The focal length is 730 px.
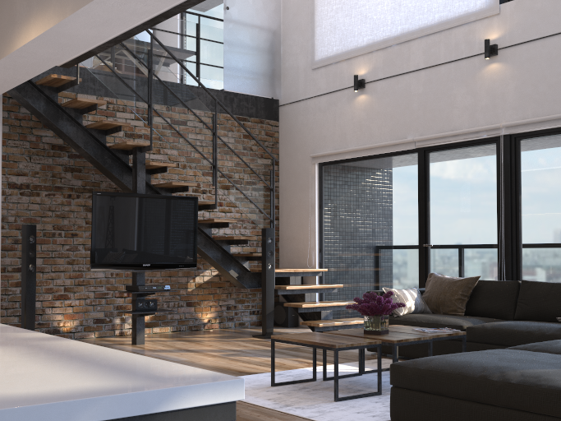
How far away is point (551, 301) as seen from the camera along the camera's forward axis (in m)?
6.08

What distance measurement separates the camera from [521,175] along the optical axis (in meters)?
7.03

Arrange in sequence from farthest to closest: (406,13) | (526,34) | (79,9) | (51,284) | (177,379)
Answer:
1. (406,13)
2. (51,284)
3. (526,34)
4. (79,9)
5. (177,379)

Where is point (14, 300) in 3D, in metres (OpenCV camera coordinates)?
(-2.71, 0.91, 7.24)

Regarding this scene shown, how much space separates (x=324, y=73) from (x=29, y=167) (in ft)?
12.2

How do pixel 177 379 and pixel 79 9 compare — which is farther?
pixel 79 9

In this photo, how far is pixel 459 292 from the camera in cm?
661

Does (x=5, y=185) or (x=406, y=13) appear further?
(x=406, y=13)

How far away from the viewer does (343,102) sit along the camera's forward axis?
8743 mm

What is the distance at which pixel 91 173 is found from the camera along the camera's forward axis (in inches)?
310

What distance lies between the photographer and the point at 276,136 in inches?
378

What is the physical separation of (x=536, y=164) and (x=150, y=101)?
3.73 m

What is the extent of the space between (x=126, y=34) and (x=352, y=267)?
409cm

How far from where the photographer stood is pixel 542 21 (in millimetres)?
6843

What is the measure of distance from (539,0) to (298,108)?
3325 millimetres

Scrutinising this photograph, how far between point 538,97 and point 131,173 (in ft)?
13.3

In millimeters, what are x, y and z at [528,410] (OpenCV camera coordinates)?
(1084, 878, 3248)

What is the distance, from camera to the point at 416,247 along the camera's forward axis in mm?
7912

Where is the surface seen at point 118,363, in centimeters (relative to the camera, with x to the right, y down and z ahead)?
(-30, 29, 134)

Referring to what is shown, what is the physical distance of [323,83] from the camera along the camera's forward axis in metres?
9.02

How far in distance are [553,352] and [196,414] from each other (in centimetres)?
362

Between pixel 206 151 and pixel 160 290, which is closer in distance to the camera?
pixel 160 290

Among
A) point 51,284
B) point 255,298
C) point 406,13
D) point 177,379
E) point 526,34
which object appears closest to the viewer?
point 177,379
